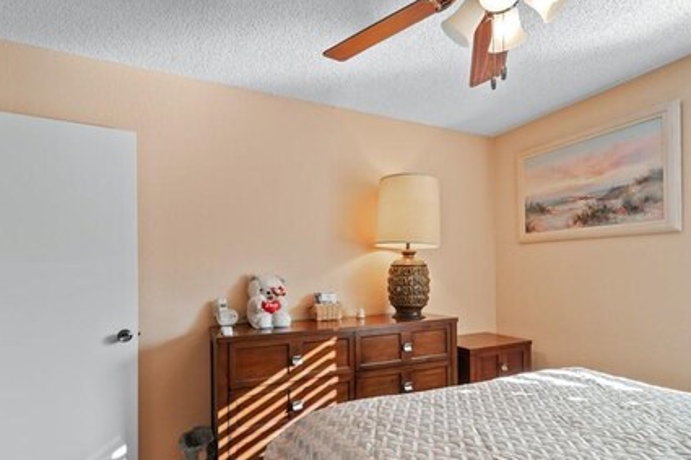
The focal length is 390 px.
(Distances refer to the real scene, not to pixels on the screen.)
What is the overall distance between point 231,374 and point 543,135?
2.78 meters

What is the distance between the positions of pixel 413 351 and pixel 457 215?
1373 millimetres

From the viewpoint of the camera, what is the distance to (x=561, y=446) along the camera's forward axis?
1.03m

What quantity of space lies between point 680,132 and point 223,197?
2652 millimetres

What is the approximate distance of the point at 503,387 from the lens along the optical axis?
1.54m

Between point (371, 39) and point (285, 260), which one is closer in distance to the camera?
point (371, 39)

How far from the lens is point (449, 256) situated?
10.7ft

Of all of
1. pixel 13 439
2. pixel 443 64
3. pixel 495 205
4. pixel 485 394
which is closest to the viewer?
pixel 485 394

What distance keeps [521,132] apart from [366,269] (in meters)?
1.71

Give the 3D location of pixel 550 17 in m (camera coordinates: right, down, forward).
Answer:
(0.65, -0.66, 1.32)

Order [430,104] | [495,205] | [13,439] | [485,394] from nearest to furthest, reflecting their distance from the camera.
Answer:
[485,394], [13,439], [430,104], [495,205]

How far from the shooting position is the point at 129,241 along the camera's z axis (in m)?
2.11

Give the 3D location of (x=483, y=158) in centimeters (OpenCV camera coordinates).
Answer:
(120, -60, 351)

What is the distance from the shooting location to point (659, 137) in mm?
2348

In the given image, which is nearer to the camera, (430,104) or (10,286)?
(10,286)

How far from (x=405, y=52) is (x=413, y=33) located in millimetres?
171

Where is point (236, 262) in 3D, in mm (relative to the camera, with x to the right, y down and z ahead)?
(-696, 220, 2474)

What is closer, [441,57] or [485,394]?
[485,394]

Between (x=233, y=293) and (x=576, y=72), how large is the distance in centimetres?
247

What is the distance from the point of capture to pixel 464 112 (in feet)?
9.90

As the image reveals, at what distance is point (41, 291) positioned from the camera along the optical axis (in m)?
1.87

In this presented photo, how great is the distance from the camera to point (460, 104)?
9.42 ft

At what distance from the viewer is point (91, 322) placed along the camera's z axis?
1.96m
